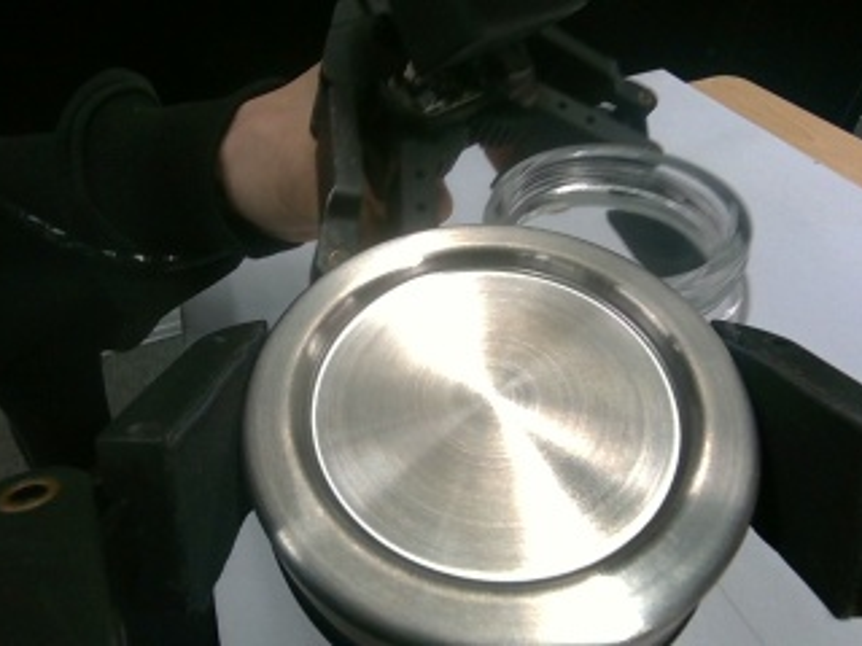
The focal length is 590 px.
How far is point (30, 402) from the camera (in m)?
0.450
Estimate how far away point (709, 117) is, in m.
0.515
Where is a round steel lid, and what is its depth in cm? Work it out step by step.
Position in the image: (499, 456)
Edge pixels: (246, 434), (752, 434)
Size in the image = 752 - 246 = 506 px
Actual size: about 6.6 cm
Distance from the camera = focal length * actual size / size in the image = 590 * 6.6 / 506 = 7.7 cm
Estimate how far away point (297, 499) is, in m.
0.070
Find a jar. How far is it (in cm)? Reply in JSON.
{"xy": [620, 195], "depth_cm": 17.6}
